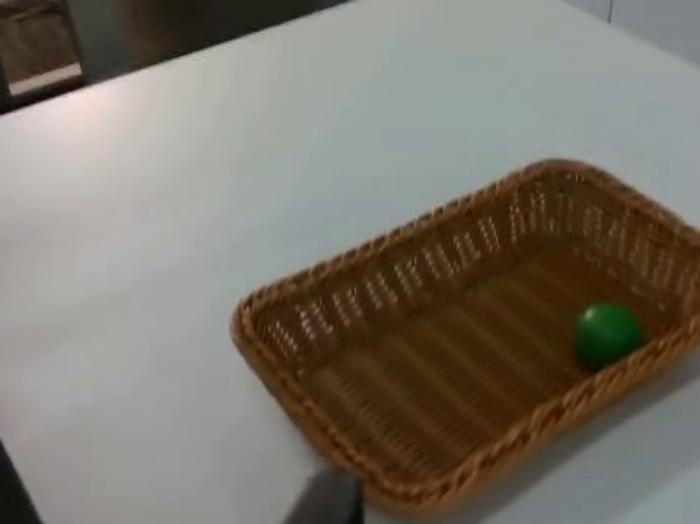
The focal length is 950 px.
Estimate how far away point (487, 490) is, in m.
0.555
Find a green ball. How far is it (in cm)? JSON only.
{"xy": [606, 333], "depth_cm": 58.6}
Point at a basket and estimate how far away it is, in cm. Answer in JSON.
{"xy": [415, 352], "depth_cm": 62.8}
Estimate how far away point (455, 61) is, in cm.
96.2
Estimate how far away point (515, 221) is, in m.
0.697
